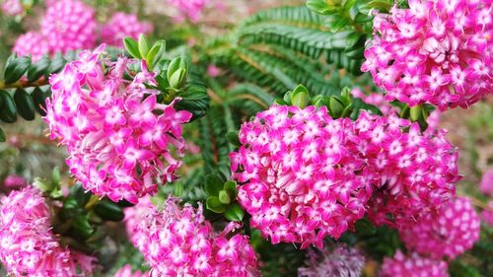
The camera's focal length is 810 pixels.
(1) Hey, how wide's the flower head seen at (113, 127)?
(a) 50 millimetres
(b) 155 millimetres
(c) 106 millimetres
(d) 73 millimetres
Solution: (a)
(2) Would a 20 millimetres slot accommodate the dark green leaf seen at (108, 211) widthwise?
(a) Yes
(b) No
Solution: (a)
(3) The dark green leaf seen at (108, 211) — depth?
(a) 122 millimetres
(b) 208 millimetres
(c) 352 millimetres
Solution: (c)
